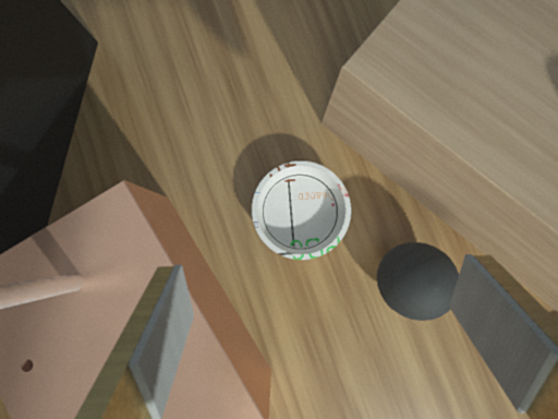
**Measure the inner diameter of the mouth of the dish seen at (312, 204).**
0.053 m

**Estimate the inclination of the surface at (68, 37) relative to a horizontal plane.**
90 degrees

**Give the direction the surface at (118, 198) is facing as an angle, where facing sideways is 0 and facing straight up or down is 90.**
90 degrees

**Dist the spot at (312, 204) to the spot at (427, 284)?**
0.079 m

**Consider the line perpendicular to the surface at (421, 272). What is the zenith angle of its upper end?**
24 degrees

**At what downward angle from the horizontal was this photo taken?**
84 degrees

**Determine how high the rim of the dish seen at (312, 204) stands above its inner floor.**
0.013 m

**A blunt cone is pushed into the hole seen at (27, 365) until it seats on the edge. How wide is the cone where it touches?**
0.005 m

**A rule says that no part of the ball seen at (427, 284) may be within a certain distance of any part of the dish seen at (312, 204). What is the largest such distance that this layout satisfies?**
0.025 m

